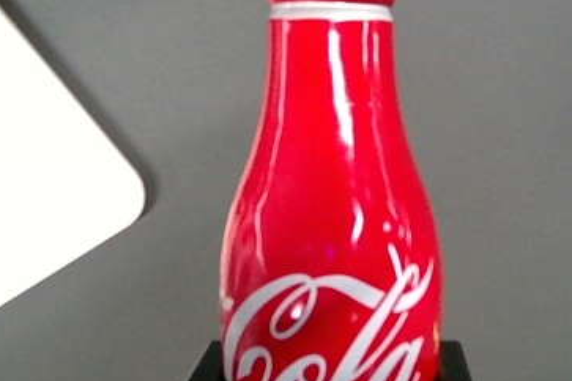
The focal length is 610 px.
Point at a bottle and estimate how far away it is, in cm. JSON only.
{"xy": [331, 265], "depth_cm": 11.5}
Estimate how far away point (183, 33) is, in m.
0.460
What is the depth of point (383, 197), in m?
0.120
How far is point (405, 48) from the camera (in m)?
0.481
